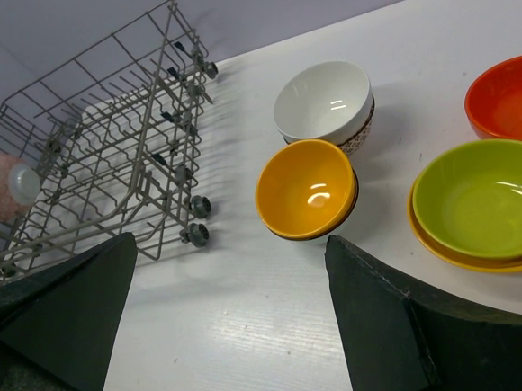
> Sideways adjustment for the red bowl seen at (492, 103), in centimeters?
26.5 cm right.
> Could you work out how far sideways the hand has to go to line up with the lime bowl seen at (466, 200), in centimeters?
22.2 cm right.
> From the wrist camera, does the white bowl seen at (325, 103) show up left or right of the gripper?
Right.
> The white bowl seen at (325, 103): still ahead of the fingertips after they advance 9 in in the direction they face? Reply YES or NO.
YES.
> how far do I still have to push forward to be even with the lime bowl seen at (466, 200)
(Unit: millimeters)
About 136 mm.
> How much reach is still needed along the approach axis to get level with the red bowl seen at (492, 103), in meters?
About 0.229 m.
